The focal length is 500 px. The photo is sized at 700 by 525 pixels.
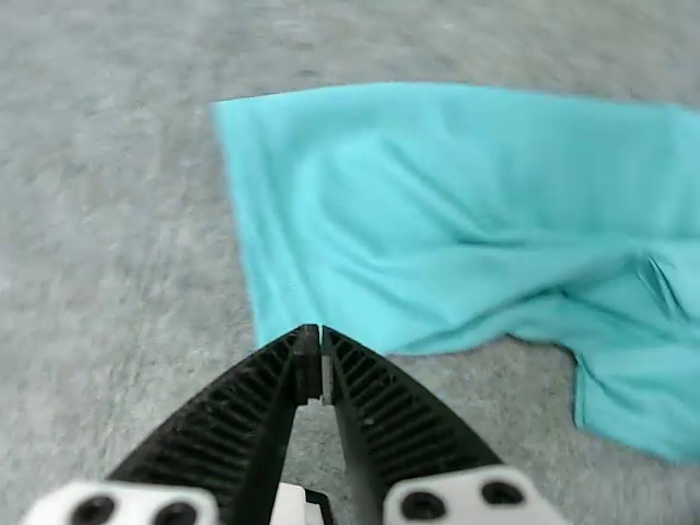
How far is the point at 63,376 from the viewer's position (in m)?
0.27

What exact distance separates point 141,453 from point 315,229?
18.8 centimetres

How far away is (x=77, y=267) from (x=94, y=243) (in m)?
0.02

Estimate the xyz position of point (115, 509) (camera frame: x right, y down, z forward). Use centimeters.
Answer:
(-3.3, 3.7, 7.3)

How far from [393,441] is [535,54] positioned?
0.28m

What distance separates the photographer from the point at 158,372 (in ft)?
0.88

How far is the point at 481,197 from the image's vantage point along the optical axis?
0.889ft

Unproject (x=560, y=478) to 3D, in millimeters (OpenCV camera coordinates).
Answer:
(124, 123, 279)

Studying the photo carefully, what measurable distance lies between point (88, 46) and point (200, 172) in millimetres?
87

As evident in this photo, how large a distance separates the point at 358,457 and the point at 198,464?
0.03 meters

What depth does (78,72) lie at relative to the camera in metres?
0.26

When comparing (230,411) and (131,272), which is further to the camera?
(131,272)

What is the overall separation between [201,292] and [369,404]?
0.18m

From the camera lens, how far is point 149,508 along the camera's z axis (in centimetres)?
7.2

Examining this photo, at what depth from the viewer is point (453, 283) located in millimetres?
268

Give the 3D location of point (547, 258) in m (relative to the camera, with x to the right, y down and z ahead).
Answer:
(0.113, 0.000, 0.269)

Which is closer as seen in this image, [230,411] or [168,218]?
[230,411]

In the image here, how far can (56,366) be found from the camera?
265mm

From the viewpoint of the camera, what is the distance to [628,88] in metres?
0.30

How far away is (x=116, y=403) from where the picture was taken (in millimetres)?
267
